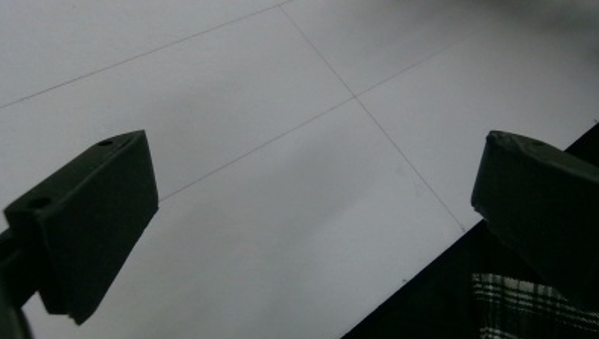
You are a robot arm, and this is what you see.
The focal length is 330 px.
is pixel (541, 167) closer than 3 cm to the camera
no
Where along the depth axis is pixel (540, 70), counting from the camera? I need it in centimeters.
26.0 cm
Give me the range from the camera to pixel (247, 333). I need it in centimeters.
15.4 cm
